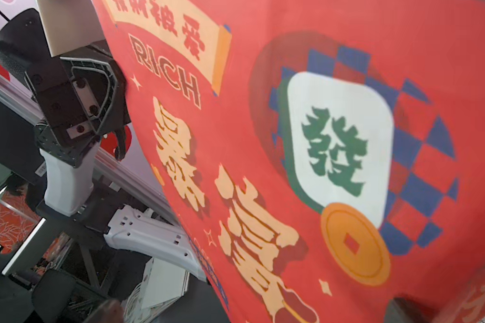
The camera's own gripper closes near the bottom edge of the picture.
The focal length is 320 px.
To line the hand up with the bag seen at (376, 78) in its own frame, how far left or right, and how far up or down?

right 2.8 cm; up 6.7 cm

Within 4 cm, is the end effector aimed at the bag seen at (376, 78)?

no

